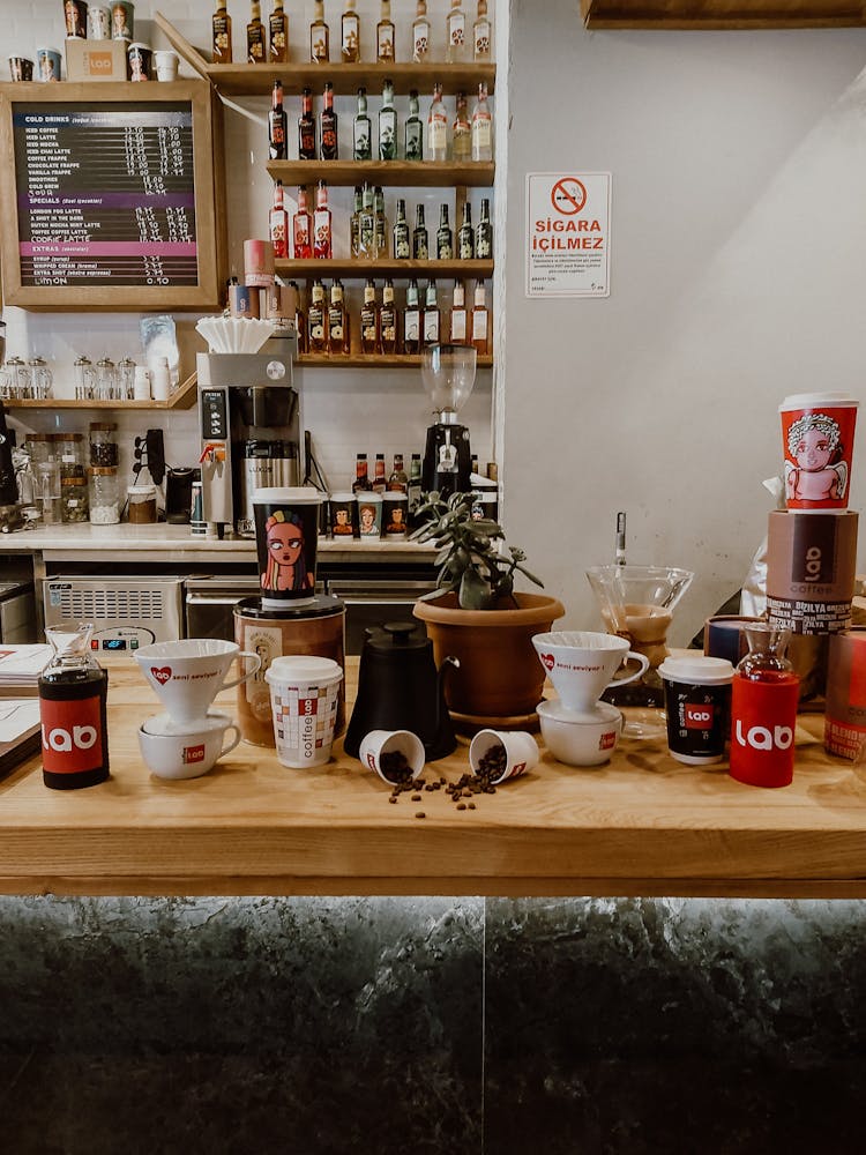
width (the bottle with label at (73, 712)): 0.08 m
the tall glass bottle at (763, 709) aperture needed: 0.08 m
the terracotta plant pot measured width: 0.19 m
larger in reality the tall glass bottle at (763, 709) or the glass coffee dripper at (644, 632): the glass coffee dripper
the bottle with label at (73, 712) size along longest axis: 0.19 m
width of the black kettle: 0.14 m
farther item, the glass coffee dripper at (644, 632) vs the bottle with label at (73, 712): the glass coffee dripper
